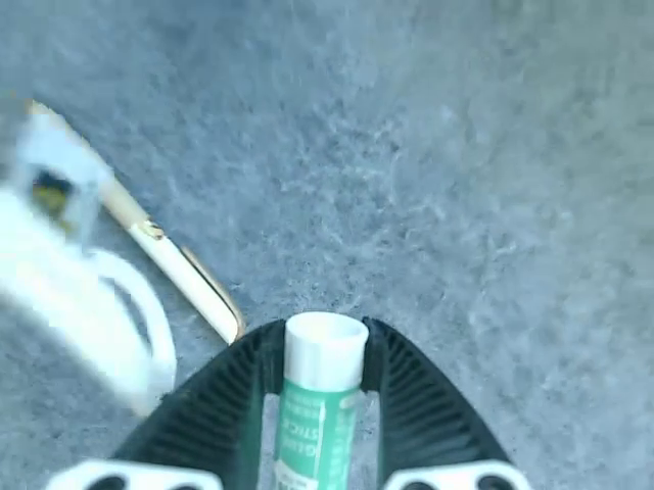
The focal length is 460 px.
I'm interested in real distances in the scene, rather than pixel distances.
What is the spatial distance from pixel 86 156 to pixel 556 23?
207 mm

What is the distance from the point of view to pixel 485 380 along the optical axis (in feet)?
0.681

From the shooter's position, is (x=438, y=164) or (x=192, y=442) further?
(x=438, y=164)

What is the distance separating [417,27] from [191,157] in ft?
0.370

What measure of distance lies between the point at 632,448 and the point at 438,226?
0.455 feet

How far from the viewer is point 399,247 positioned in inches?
7.97

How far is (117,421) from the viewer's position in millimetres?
205

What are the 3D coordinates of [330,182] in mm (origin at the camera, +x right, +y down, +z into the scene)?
(-4, -28, 200)

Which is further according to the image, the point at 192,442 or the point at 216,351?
the point at 216,351

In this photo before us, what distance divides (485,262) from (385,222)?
48mm

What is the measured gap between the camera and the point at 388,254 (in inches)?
7.97

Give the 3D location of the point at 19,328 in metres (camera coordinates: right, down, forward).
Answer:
(-0.140, 0.036, 0.202)

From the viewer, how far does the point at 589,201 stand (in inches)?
8.10

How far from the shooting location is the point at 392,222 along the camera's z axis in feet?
0.662

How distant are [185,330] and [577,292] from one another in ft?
0.576

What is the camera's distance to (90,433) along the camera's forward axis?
0.673ft

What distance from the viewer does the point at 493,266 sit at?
0.670ft

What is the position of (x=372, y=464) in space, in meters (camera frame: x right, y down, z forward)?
(0.015, 0.099, 0.208)

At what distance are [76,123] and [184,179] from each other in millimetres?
51

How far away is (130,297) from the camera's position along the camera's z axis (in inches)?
7.67

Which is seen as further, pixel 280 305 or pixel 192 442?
pixel 280 305
